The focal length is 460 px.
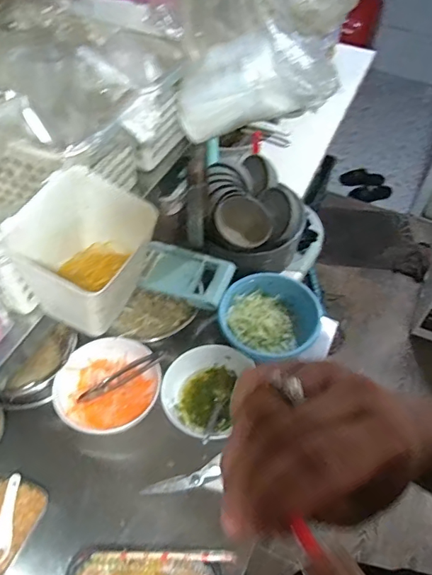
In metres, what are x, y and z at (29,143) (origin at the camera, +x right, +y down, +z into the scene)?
(-0.196, -0.151, 0.506)

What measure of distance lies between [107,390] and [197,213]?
0.358 meters

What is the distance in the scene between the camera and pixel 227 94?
0.606 meters

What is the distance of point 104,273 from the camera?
1.639 feet

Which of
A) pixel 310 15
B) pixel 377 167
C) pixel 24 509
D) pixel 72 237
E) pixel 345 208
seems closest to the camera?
pixel 72 237

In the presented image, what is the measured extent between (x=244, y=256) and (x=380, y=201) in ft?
5.830

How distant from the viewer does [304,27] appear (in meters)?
0.593

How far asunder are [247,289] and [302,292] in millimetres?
112

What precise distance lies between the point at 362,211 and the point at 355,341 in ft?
2.698

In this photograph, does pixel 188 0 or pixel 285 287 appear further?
pixel 285 287

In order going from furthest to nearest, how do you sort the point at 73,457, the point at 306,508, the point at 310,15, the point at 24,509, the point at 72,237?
the point at 73,457, the point at 24,509, the point at 310,15, the point at 72,237, the point at 306,508

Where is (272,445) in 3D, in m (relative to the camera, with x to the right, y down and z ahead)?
(0.024, 0.068, 0.192)

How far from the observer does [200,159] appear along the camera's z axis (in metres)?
0.803

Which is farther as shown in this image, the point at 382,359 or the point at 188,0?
the point at 382,359

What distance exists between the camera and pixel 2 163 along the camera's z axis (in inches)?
20.15

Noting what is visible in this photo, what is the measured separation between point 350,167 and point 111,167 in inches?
96.67

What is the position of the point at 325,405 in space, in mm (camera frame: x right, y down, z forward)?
(50, 54, 205)

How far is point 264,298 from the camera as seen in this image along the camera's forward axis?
36.76 inches

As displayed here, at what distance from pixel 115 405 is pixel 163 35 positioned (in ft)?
1.907

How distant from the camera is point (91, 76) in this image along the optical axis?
56.2cm

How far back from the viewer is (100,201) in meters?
0.490

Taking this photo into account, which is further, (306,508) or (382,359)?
(382,359)

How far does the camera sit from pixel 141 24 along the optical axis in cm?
61.8
